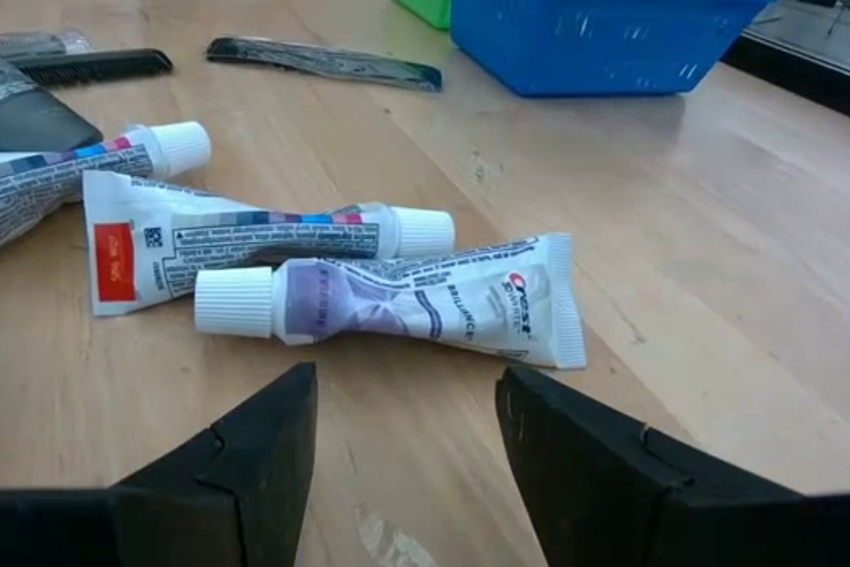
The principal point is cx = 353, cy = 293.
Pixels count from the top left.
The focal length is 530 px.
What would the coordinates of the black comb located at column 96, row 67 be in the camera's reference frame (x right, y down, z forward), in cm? (-12.1, -10.8, 24.5)
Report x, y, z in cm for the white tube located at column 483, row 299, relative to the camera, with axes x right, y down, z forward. (3.2, 0.1, 12.9)
